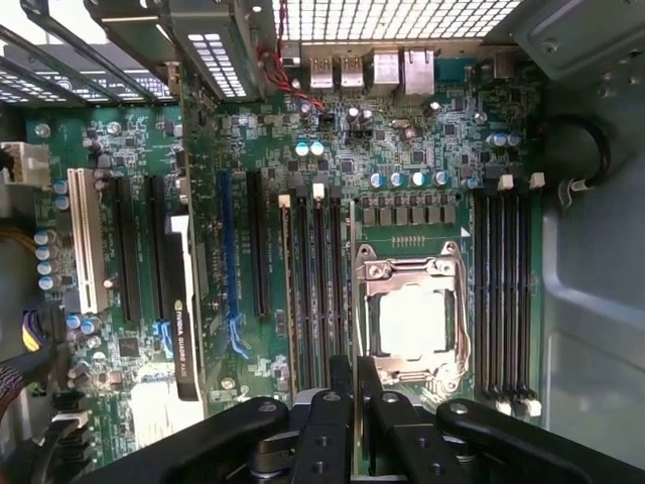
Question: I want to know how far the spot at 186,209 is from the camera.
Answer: 19.1 centimetres

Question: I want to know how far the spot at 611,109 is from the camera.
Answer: 20.1 centimetres

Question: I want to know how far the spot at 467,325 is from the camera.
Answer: 26.2 centimetres

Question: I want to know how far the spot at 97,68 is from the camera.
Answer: 18.0 centimetres

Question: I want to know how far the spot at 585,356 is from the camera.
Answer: 23.0 centimetres

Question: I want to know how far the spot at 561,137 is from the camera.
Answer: 23.8 centimetres

